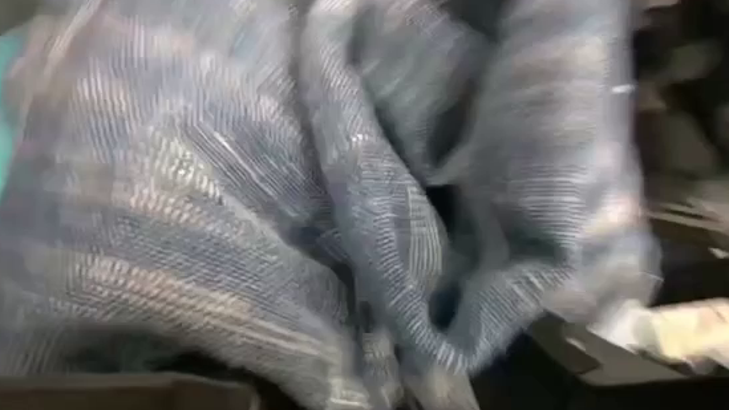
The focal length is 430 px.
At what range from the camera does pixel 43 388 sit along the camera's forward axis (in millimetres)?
34

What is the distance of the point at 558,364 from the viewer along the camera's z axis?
61mm

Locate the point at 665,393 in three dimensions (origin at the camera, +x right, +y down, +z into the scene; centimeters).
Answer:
(2.9, 1.8, 4.2)

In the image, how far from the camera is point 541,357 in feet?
0.210

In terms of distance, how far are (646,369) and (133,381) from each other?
63 millimetres

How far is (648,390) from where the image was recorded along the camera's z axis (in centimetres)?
4.4

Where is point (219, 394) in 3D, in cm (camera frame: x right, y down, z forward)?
(-1.4, 1.9, 4.1)

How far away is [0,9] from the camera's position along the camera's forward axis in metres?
0.161

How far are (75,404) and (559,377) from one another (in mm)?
57

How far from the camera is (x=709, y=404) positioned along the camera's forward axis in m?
0.037

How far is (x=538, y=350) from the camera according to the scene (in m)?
0.065

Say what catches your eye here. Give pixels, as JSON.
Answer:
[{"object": "striped cloth", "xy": [368, 369]}]

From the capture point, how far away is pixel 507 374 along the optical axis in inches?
2.87
